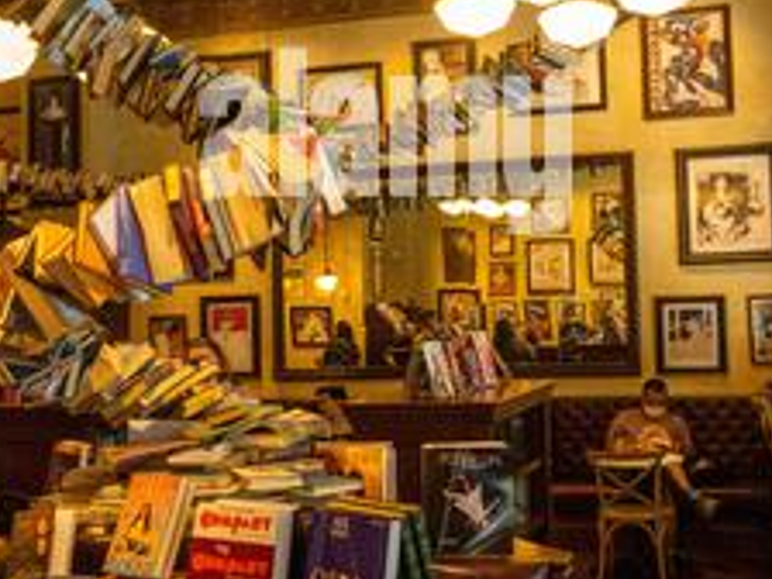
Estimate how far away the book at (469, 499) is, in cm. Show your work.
Edges: (469, 442), (469, 556)
Physical size ≈ 29.4 cm
Apparent size = 556 − 442 = 114 px
Focal length ≈ 1300 px
Depth = focal length × physical size ÷ apparent size = 1300 × 29.4 ÷ 114 = 335.3 cm
